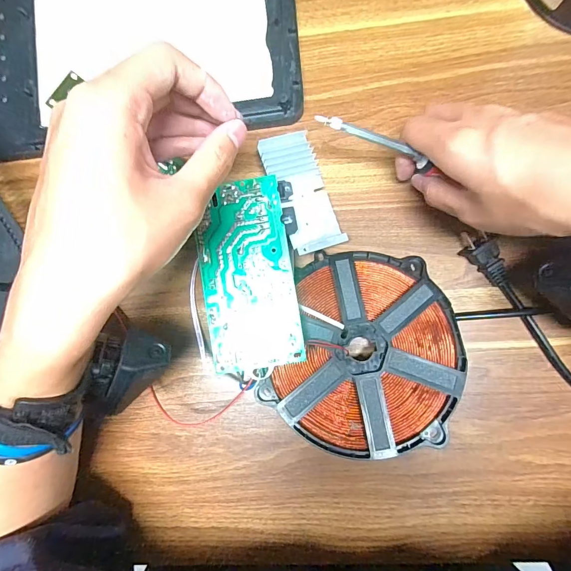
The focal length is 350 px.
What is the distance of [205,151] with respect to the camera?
190mm

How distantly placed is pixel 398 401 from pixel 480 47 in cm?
31.9

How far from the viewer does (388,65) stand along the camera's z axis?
0.321 meters

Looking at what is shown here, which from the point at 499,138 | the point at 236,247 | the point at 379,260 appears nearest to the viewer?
the point at 499,138

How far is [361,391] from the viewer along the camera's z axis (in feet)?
0.910

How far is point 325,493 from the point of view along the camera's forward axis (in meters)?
0.299

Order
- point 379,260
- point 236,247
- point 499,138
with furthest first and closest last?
point 379,260
point 236,247
point 499,138

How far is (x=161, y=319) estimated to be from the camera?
1.067 feet

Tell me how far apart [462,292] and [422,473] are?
0.511 ft

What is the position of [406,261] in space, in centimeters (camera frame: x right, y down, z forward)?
(10.2, -2.0, 30.0)

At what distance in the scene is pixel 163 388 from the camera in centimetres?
31.7

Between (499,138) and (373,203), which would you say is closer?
(499,138)

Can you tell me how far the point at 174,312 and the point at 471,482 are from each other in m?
0.290

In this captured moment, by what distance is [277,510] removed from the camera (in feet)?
0.990

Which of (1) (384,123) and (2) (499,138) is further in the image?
(1) (384,123)

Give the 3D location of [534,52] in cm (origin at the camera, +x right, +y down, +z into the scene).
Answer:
(22.1, -20.7, 31.4)

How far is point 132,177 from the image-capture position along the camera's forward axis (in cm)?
15.9

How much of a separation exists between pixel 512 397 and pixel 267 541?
23.8 centimetres

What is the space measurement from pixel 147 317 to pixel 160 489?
0.499ft

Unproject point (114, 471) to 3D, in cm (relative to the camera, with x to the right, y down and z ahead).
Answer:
(-15.3, 16.6, 31.6)

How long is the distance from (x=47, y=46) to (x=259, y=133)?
241 millimetres

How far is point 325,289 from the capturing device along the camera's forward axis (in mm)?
303

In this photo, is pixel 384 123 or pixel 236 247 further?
pixel 384 123
